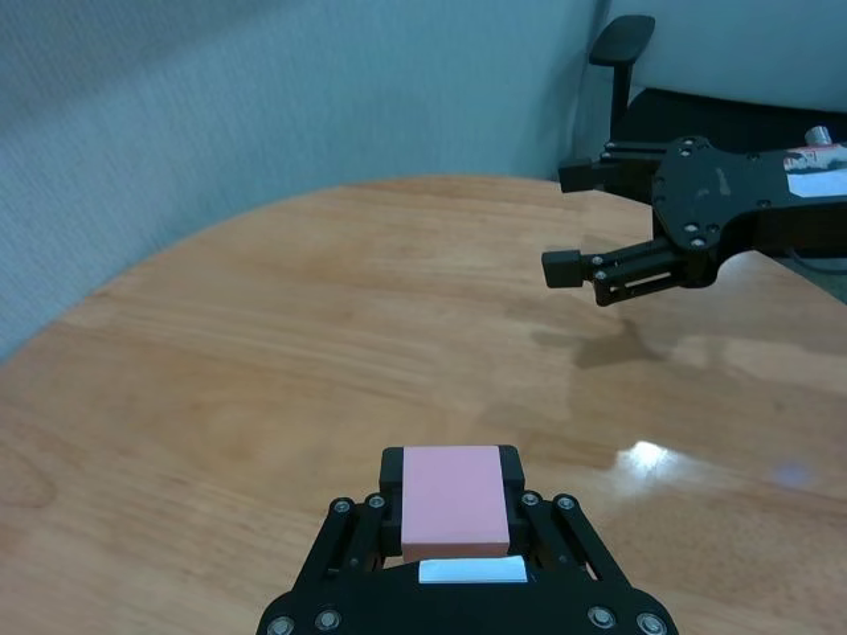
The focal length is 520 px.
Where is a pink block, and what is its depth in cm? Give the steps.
Location: (454, 503)
Opposite edges: (403, 504), (503, 499)
Apparent span = sqrt((503 - 403)^2 + (504 - 499)^2) = 100 px
True span: about 2.8 cm
Distance = focal length * true span / apparent span = 520 * 2.8 / 100 = 14.6 cm
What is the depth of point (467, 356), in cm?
31.8
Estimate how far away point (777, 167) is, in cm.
23.5
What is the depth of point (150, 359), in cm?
34.1
